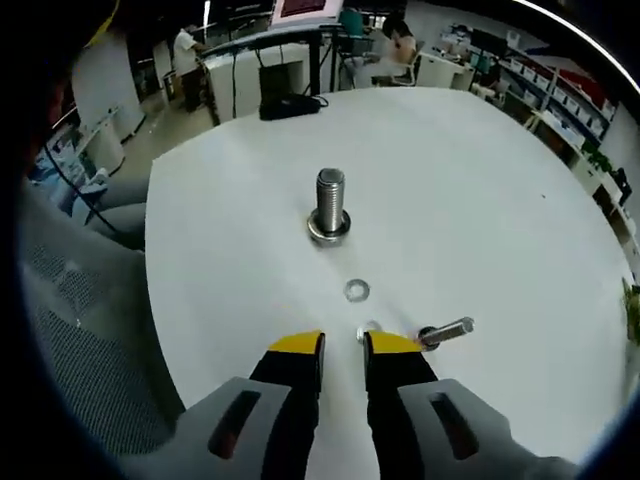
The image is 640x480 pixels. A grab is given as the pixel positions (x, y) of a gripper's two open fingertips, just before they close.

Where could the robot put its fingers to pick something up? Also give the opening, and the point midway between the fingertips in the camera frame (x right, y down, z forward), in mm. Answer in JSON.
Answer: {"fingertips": [[305, 206], [353, 206]], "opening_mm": 36, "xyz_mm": [-6, -24, 159]}

